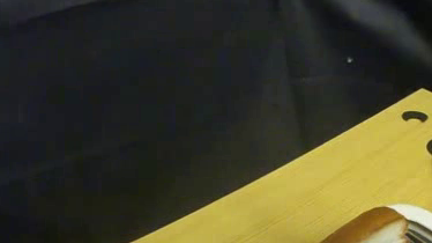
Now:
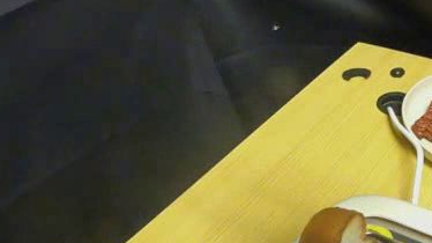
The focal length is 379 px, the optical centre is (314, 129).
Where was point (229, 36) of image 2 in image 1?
[306, 59]
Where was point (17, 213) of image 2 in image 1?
[72, 176]
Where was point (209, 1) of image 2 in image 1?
[296, 24]
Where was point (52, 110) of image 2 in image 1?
[132, 92]
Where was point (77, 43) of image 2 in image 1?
[171, 38]
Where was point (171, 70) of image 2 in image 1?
[248, 79]
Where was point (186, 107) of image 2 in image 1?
[252, 115]
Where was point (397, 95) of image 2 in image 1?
out of view
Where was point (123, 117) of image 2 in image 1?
[194, 112]
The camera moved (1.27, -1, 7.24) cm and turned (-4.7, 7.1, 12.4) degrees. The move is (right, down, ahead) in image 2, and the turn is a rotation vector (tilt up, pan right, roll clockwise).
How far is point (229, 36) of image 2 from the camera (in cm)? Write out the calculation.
Match in image 1: (306, 59)
Lens distortion: too large to triangulate
Depth ≈ 86.8 cm
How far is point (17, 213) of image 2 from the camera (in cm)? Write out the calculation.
Match in image 1: (72, 176)
Lens distortion: too large to triangulate
Depth ≈ 54.5 cm
